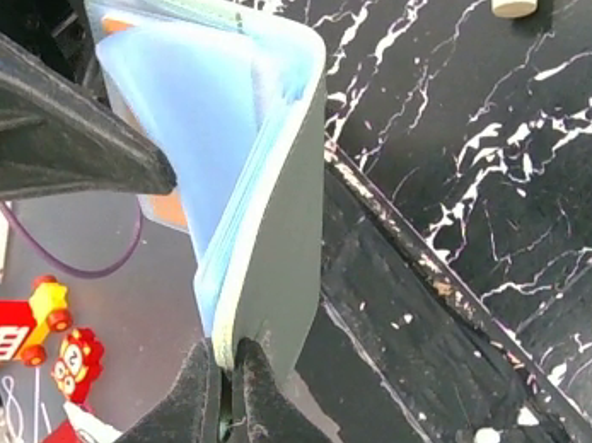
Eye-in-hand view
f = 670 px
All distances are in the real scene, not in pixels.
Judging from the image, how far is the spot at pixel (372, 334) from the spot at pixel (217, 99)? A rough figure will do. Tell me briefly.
Looks like 12 inches.
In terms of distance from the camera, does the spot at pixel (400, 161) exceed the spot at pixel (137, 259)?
No
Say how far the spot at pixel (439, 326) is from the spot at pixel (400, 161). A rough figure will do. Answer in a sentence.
I'd say 5 inches.
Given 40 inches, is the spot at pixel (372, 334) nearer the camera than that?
Yes
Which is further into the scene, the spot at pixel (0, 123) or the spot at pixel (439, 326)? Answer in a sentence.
I think the spot at pixel (439, 326).
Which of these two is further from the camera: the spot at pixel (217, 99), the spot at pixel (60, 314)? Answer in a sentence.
That's the spot at pixel (60, 314).
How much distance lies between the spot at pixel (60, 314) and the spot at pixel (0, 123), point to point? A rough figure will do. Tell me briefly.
About 22 inches apart.
